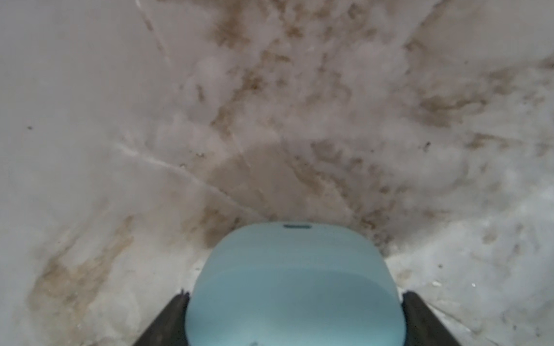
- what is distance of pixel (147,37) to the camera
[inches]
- 3.5in
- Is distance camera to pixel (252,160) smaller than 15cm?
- Yes
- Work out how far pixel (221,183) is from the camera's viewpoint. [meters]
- 0.105m
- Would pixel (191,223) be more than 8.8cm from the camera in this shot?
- Yes
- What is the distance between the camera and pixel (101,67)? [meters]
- 0.093m
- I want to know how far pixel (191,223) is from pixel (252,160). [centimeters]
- 3.0cm
